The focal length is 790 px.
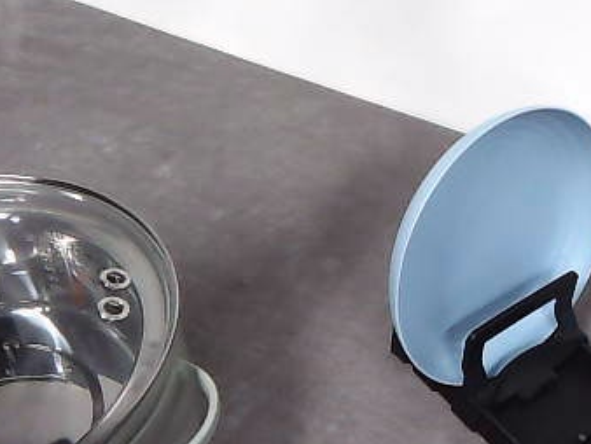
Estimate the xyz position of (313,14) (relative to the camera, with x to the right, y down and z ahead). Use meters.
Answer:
(0.020, -0.211, 0.825)

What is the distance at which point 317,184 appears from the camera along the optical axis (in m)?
0.746

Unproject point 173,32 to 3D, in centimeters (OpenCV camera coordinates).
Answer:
(-13.8, -21.8, 94.9)

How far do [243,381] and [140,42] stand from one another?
497mm

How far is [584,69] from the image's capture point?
69.6 centimetres

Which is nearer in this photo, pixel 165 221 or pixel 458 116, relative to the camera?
pixel 165 221

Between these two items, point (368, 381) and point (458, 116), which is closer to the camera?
point (368, 381)

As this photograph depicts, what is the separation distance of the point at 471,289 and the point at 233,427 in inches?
7.59

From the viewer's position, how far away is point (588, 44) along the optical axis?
2.237 ft

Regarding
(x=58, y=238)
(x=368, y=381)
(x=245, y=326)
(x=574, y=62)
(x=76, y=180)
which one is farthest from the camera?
(x=76, y=180)

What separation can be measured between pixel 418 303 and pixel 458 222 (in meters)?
0.059

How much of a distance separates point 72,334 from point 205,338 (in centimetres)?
10.6

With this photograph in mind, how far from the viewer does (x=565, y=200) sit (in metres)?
0.555

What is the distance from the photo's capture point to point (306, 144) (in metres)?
0.793

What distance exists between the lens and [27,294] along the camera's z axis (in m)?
0.539

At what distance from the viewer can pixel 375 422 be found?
550 millimetres

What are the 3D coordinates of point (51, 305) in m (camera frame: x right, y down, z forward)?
(-0.160, 0.055, 0.538)

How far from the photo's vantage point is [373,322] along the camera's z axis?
0.620 m

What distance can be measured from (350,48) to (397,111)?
0.263 ft

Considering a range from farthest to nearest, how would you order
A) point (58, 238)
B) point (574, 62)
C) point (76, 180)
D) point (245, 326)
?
point (76, 180)
point (574, 62)
point (245, 326)
point (58, 238)

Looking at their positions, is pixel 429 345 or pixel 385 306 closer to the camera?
pixel 429 345

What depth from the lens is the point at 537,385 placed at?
551 mm

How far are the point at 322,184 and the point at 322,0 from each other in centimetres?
19.6
